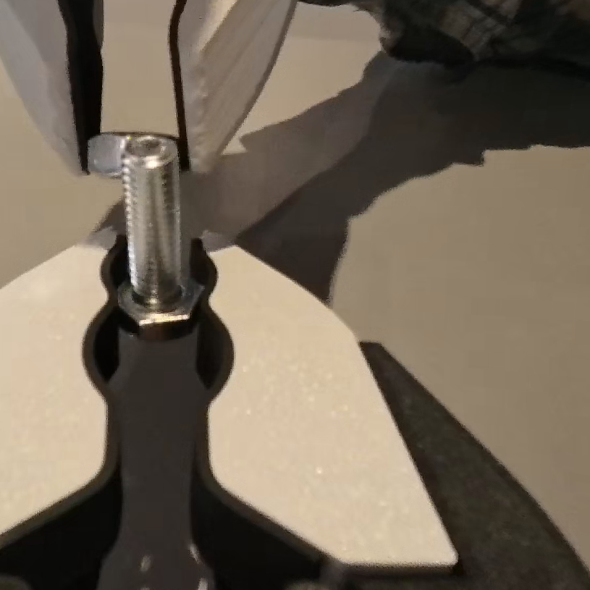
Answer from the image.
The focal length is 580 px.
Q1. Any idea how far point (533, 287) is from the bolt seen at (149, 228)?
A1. Around 204 millimeters.

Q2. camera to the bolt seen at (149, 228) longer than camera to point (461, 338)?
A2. No.

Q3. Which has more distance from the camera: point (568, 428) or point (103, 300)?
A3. Point (568, 428).

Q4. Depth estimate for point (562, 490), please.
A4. Around 215 millimeters.

